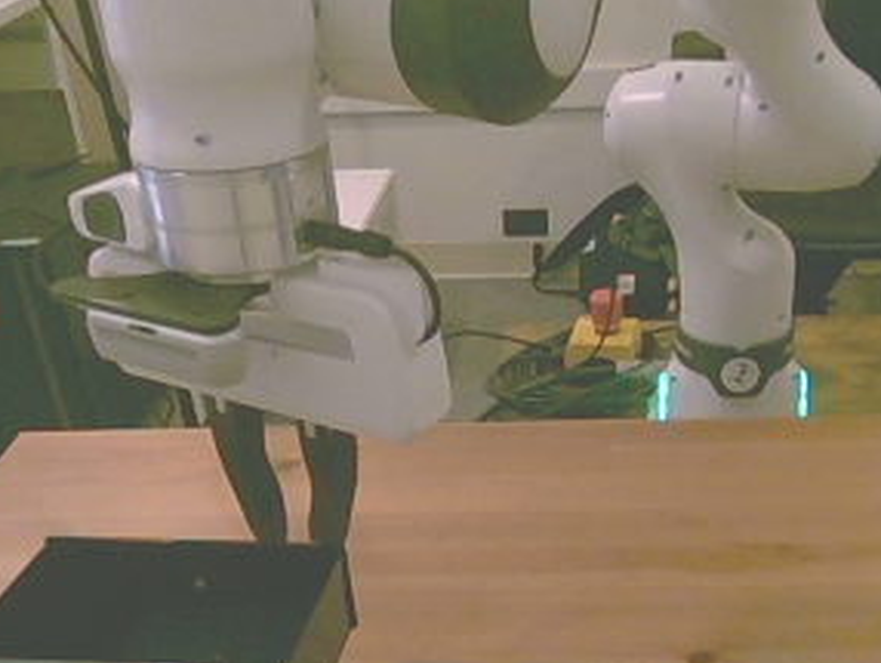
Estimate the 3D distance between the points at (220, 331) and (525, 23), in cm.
20.3
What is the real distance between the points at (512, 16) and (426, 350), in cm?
14.4
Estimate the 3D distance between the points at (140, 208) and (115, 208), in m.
0.024
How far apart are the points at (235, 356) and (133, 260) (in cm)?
6.4
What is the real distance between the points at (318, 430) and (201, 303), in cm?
8.2
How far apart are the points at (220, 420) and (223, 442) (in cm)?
1.3
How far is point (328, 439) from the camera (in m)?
0.585
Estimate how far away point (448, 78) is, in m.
0.514
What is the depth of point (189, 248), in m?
0.525
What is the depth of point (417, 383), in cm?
54.0
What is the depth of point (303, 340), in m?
0.555
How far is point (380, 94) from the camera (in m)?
0.555
